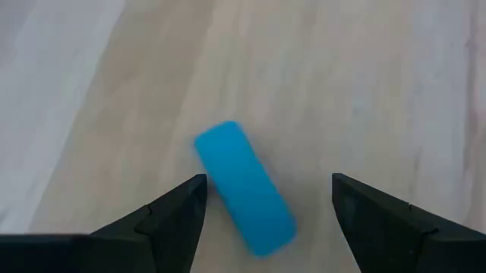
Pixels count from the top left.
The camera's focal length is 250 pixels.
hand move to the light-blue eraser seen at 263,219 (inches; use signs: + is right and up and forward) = (-0.1, -0.3, -0.6)
